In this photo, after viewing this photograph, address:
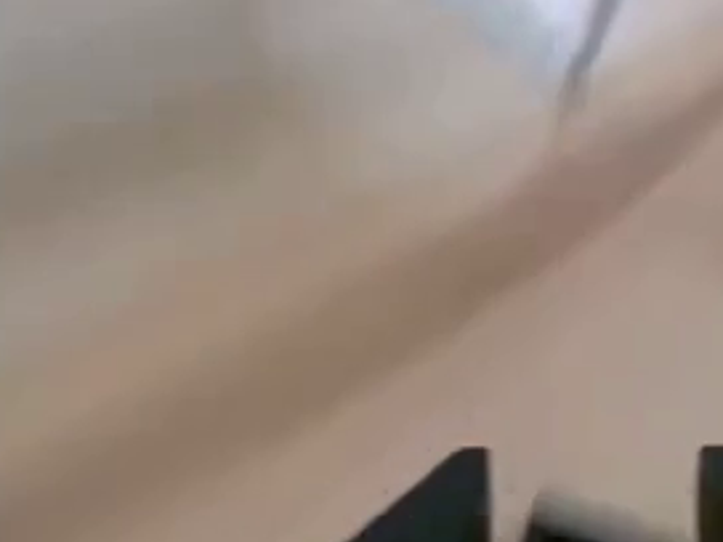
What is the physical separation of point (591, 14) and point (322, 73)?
13.8cm

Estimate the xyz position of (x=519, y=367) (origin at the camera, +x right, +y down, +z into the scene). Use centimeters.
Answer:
(4.4, 2.7, 23.3)

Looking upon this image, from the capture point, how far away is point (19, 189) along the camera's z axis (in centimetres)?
25.4

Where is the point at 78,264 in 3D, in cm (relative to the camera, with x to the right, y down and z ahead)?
(-7.1, -0.1, 23.8)

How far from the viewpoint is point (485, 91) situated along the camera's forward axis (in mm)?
324

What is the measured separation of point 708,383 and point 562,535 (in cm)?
7.7

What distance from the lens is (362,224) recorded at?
0.263m

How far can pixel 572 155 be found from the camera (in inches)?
12.01

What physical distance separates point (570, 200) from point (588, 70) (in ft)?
0.280

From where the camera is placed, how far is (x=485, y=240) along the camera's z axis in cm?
26.7

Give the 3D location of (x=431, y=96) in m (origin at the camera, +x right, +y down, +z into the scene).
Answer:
(0.026, -0.062, 0.316)

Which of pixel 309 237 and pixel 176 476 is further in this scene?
pixel 309 237

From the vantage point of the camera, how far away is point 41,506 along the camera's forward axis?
190mm

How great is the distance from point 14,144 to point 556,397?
0.168 m

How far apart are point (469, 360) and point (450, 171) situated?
0.080 metres

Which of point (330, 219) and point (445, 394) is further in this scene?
point (330, 219)

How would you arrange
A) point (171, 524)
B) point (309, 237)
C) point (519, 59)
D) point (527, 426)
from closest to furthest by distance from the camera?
point (171, 524), point (527, 426), point (309, 237), point (519, 59)

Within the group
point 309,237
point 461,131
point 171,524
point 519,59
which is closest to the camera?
point 171,524

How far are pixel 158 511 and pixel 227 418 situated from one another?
1.10 inches

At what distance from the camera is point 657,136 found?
1.056ft

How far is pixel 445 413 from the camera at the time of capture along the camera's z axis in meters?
0.219

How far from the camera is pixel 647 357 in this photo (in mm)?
241

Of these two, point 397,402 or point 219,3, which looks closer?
point 397,402
